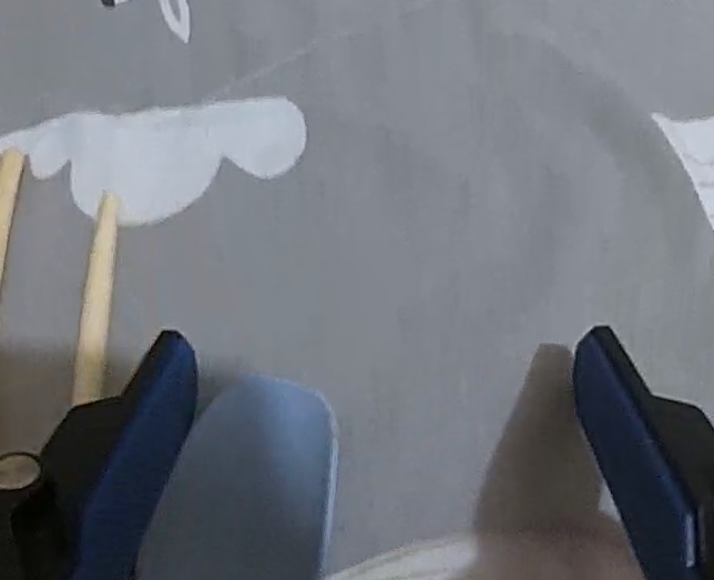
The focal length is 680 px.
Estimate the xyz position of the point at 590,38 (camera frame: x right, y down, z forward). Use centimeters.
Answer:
(6.9, -7.2, 18.1)

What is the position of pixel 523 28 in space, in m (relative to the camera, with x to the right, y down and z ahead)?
(0.048, -0.074, 0.183)

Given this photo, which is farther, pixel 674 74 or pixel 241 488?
pixel 674 74

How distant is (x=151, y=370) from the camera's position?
0.329 feet

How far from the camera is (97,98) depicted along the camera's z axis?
166 millimetres

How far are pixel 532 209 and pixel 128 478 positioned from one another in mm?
105

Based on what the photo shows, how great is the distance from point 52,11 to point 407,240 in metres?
0.13

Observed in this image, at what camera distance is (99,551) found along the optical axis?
0.07 metres

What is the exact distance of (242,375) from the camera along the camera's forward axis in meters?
0.13

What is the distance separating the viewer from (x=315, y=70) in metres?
0.17

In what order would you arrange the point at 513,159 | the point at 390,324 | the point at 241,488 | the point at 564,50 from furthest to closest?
the point at 564,50, the point at 513,159, the point at 390,324, the point at 241,488

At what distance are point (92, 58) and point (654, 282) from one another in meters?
0.16

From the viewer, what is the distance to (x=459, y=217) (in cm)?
14.9

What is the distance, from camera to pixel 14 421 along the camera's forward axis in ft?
0.40

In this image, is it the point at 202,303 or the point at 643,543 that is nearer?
the point at 643,543

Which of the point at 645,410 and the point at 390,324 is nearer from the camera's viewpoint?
the point at 645,410

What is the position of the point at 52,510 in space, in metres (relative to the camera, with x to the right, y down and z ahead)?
(-0.036, 0.028, 0.074)

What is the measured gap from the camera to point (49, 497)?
0.07 metres

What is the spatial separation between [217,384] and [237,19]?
0.356 feet

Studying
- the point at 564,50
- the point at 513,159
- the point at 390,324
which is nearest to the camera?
the point at 390,324

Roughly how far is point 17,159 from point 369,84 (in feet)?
0.30

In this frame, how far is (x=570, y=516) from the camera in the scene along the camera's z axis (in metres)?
0.12
